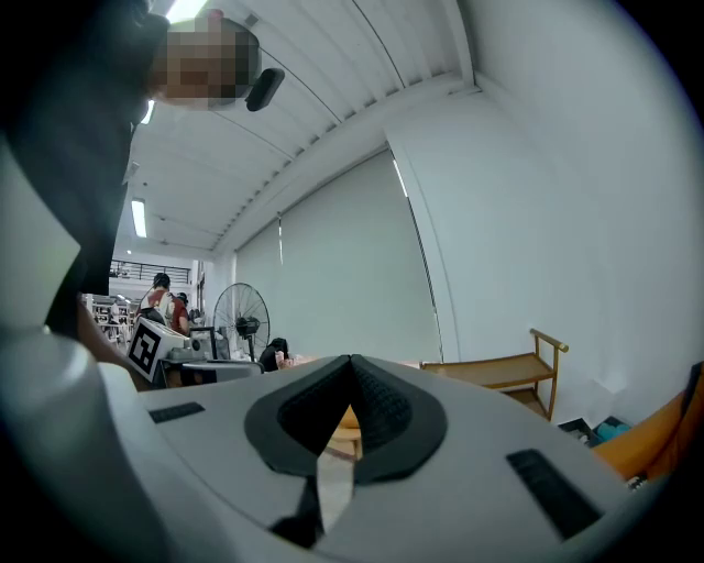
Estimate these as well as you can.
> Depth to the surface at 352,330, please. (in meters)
1.420 m
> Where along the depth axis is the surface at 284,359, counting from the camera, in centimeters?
186.7 cm
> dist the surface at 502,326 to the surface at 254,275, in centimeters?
291.8 cm
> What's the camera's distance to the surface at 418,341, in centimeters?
112.0 cm
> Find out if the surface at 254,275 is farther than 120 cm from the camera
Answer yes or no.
Yes
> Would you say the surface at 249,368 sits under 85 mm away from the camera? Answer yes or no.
No
